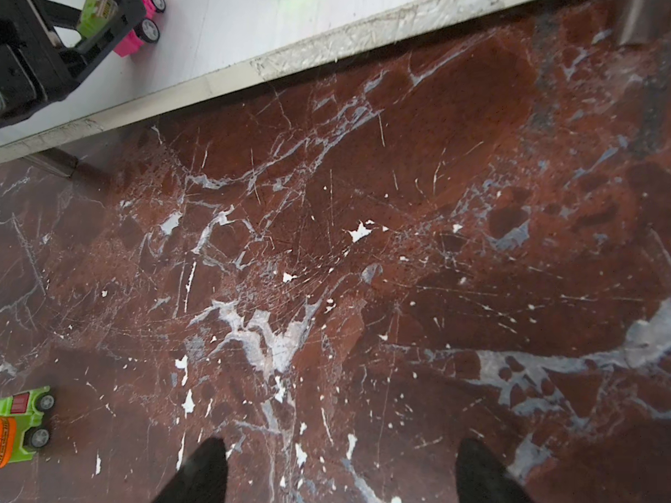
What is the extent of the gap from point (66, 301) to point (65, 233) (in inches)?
2.65

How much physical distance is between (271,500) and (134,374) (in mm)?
131

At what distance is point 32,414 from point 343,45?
12.48 inches

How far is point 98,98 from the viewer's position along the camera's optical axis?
0.246 m

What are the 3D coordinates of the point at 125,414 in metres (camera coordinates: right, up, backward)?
(-0.139, -0.101, -0.250)

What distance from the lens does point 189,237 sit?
0.878ft

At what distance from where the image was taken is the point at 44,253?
0.353 metres

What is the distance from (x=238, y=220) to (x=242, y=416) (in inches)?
4.47

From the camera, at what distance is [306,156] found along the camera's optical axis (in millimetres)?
239

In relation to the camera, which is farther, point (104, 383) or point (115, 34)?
point (104, 383)

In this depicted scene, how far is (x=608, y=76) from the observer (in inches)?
6.66

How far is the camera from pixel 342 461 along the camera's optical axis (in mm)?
178

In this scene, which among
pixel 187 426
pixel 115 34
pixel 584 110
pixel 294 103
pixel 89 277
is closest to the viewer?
pixel 584 110

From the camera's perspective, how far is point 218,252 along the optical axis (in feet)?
0.823

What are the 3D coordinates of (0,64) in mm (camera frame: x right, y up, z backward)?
(-131, 69, -145)

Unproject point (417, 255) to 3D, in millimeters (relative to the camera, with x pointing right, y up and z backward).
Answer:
(41, -2, -188)

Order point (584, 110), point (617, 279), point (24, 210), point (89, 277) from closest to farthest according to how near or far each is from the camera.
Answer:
point (617, 279)
point (584, 110)
point (89, 277)
point (24, 210)

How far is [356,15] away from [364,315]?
0.131 metres

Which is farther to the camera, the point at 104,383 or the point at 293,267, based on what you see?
the point at 104,383

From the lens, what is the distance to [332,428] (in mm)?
185

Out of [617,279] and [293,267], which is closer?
[617,279]

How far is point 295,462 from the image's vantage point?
0.188 metres

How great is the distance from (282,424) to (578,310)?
5.83 inches
